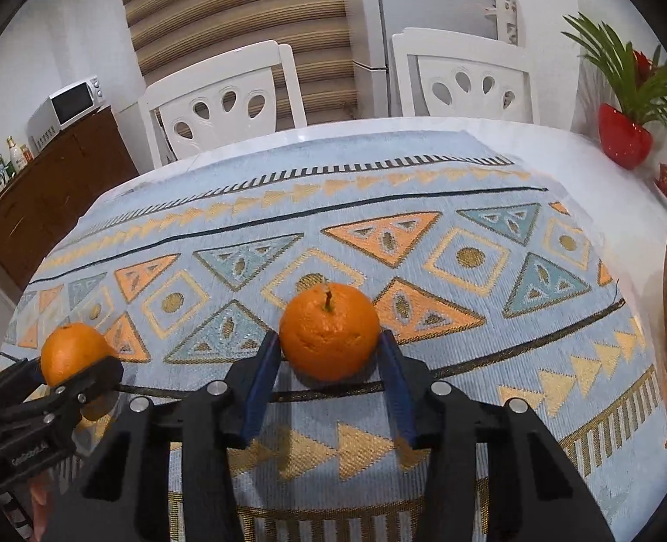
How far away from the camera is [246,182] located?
0.259 meters

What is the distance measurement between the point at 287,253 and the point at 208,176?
0.680ft

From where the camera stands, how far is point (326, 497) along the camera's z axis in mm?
86

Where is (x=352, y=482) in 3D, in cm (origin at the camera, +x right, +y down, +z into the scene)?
(0.9, 9.1, 9.0)

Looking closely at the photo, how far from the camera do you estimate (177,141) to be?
0.484 metres

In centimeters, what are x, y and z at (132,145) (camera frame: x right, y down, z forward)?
(-139.7, -88.1, 134.2)

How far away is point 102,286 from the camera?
187 mm

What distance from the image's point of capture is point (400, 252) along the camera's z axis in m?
0.167

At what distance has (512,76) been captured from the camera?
1.261 feet

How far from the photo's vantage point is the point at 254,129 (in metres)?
0.499

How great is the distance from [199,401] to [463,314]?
0.430 feet

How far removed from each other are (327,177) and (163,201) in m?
0.201

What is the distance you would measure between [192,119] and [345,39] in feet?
4.019

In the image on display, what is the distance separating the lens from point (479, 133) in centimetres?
32.7

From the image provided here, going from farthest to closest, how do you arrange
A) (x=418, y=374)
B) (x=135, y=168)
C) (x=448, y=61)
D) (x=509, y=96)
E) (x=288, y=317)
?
(x=135, y=168)
(x=509, y=96)
(x=448, y=61)
(x=288, y=317)
(x=418, y=374)

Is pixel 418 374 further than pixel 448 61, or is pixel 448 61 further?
pixel 448 61

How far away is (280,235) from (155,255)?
117 mm

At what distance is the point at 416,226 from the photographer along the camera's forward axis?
178 mm

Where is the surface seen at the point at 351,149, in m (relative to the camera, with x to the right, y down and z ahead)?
(0.022, -0.143, 0.294)

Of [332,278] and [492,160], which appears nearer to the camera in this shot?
[332,278]

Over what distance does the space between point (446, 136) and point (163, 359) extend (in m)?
0.387

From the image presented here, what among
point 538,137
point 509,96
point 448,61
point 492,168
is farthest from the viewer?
point 509,96

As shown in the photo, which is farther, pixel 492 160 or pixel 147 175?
pixel 147 175
